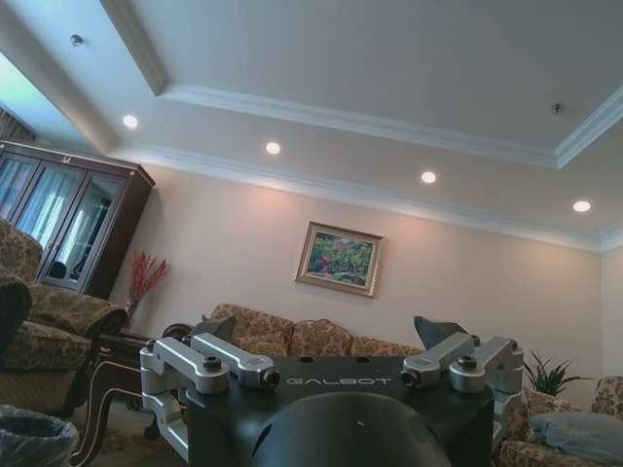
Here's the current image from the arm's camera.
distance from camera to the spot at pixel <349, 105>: 3.119 metres
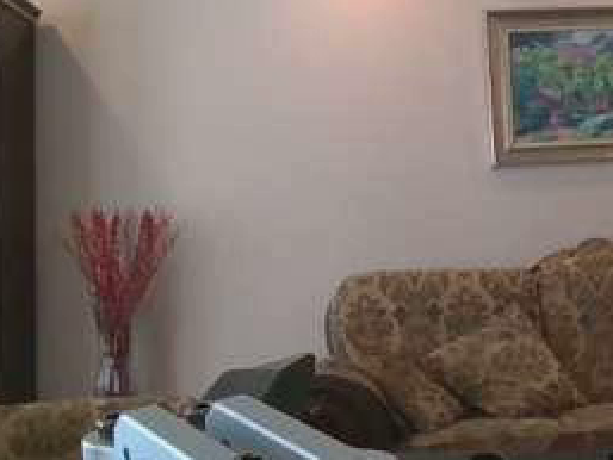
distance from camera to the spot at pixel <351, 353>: 3.169 metres
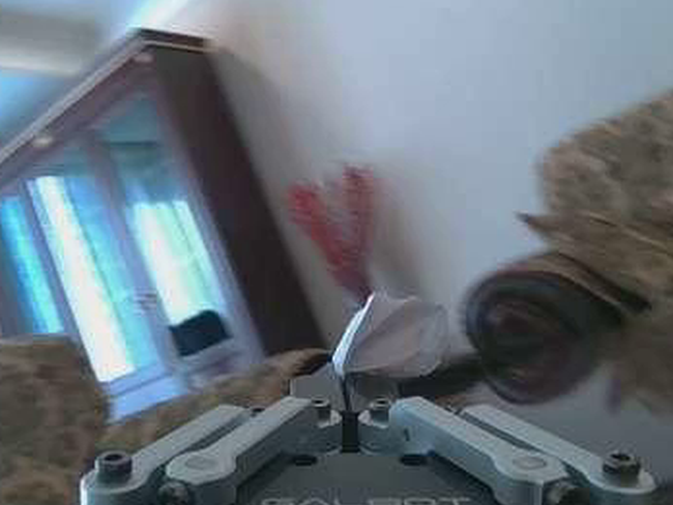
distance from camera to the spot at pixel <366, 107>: 2.941 metres
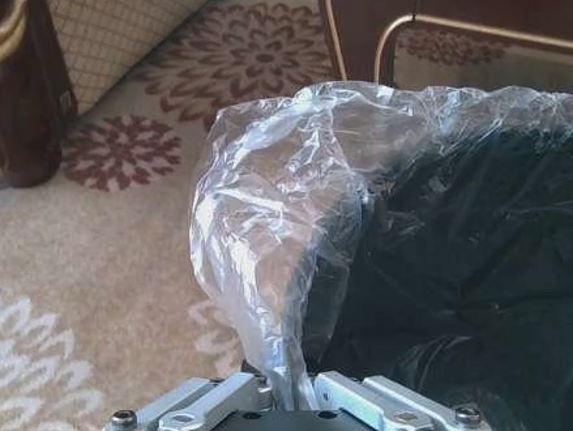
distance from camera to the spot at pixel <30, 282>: 0.703 metres
